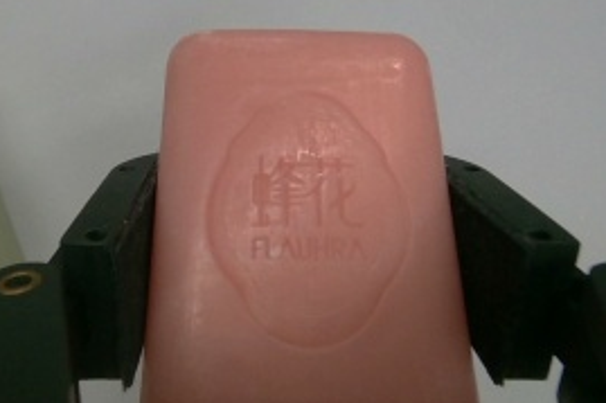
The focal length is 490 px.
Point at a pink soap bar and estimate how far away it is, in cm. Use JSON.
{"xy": [309, 338], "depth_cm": 6.5}
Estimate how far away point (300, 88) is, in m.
0.08
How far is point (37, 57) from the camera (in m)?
0.20
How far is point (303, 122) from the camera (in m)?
0.07
